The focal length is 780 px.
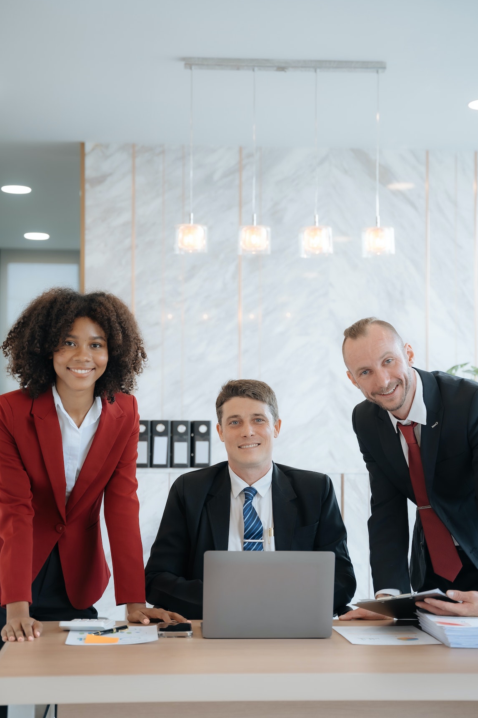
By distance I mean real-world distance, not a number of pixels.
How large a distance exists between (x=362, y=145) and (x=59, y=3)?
233 centimetres

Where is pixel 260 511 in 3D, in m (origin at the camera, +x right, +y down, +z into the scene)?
(0.07, 0.48, 2.48)

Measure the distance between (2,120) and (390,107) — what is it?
2167 millimetres

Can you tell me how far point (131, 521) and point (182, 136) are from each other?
3.02 metres

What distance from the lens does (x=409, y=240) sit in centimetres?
498

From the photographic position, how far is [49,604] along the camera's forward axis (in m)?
2.37

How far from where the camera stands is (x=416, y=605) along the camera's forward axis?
2012 millimetres

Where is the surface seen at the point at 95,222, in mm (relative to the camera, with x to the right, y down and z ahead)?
(-889, -848, 4865)

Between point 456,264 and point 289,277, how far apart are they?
108 cm

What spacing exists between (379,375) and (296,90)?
222 centimetres

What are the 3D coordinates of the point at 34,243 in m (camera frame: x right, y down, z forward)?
(-2.09, -1.18, 8.03)

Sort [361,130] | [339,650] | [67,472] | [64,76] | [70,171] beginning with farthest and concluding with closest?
[70,171] → [361,130] → [64,76] → [67,472] → [339,650]

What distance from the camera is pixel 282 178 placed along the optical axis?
496 cm

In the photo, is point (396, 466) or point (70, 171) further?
point (70, 171)

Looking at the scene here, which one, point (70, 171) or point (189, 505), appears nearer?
point (189, 505)

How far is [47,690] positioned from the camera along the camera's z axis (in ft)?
5.07

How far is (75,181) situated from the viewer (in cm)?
576

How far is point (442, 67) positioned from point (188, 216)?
1.83m

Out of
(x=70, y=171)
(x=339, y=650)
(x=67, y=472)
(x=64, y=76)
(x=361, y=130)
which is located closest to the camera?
(x=339, y=650)

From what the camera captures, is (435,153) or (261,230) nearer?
(261,230)

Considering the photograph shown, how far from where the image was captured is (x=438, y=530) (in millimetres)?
2431

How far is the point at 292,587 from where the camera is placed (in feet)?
6.12

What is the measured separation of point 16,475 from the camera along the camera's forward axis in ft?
7.28
